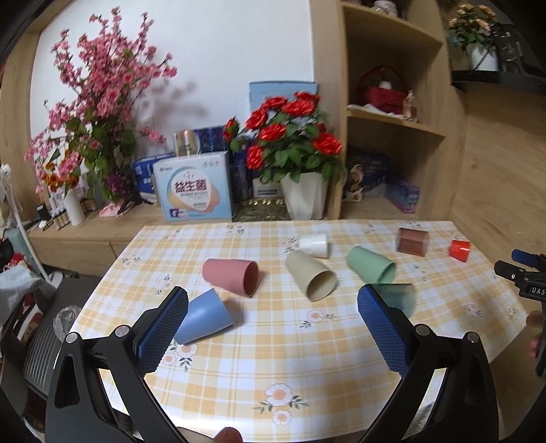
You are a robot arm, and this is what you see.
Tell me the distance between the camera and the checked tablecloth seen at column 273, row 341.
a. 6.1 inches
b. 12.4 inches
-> b
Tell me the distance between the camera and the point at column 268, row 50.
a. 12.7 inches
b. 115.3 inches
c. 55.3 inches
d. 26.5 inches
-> d
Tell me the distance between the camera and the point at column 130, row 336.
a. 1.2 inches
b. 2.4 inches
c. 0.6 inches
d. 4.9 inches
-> b
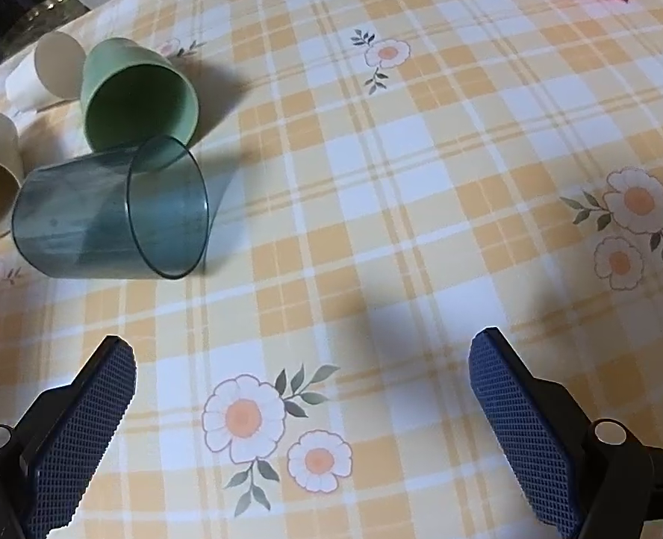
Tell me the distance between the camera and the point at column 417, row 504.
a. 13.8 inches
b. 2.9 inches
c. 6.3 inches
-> c
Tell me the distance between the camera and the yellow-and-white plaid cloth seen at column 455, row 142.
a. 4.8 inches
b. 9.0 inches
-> b
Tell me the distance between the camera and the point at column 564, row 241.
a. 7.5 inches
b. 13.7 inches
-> a
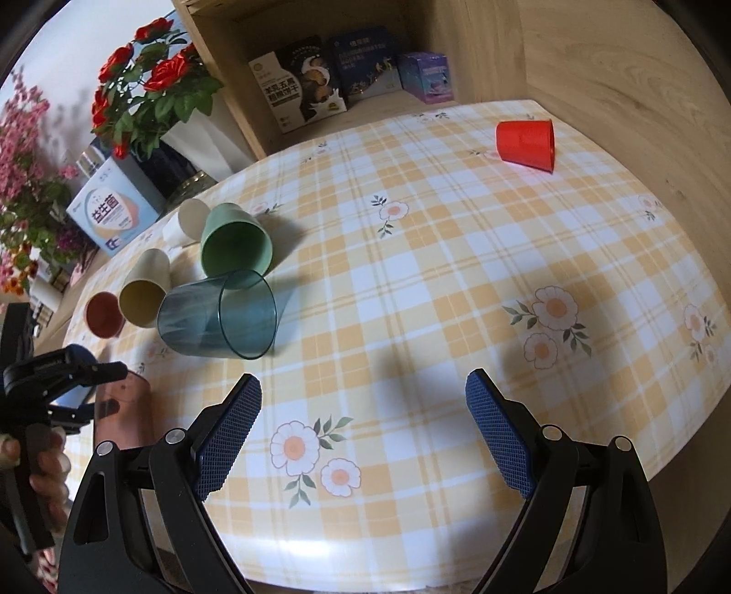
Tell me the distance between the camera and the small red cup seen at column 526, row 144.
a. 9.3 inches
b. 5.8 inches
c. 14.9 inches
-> a
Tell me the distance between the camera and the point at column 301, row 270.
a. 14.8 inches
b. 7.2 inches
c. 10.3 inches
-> c
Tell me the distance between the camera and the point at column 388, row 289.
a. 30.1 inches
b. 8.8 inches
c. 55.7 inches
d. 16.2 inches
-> b
